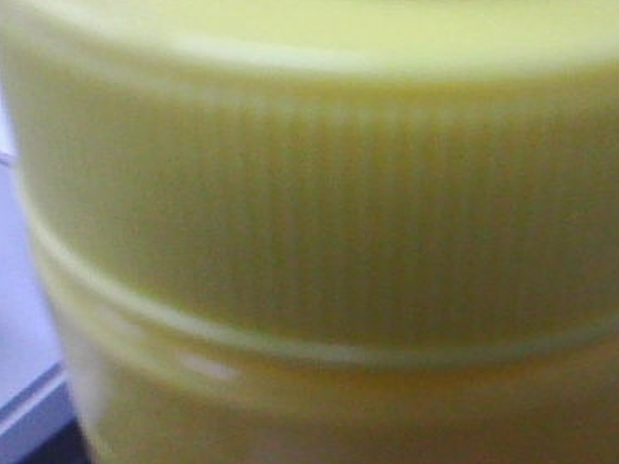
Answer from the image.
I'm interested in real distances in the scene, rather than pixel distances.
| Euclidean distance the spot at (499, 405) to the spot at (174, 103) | 30 mm. |
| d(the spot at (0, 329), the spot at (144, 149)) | 183 mm. |
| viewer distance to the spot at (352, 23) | 45 mm. |
